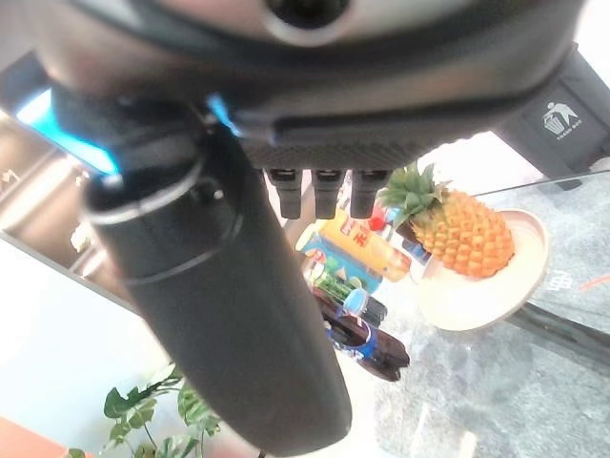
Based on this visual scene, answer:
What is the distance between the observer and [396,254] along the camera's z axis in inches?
23.09

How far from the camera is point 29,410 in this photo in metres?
1.04

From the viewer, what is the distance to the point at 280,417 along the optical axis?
0.255 ft

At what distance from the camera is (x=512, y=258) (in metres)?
0.35

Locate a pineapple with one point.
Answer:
(457, 235)

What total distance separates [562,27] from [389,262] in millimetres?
564

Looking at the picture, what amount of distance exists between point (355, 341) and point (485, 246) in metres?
0.20

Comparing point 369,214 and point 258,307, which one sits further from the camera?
point 369,214

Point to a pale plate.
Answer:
(476, 301)

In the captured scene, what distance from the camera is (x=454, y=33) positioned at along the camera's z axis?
0.143 feet

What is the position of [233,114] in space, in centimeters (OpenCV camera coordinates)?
(-1.3, -2.3, 5.5)

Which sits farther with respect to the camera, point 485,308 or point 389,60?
point 485,308

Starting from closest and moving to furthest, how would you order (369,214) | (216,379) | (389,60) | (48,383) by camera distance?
(389,60) < (216,379) < (369,214) < (48,383)

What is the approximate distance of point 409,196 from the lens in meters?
0.36

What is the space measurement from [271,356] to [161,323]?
0.03 meters

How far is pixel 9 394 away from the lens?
3.312 ft

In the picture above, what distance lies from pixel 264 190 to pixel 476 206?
0.36 metres

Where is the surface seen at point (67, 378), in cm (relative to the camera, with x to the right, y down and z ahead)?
(-94.2, 56.3, 113.9)

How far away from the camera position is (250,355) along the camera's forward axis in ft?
0.22
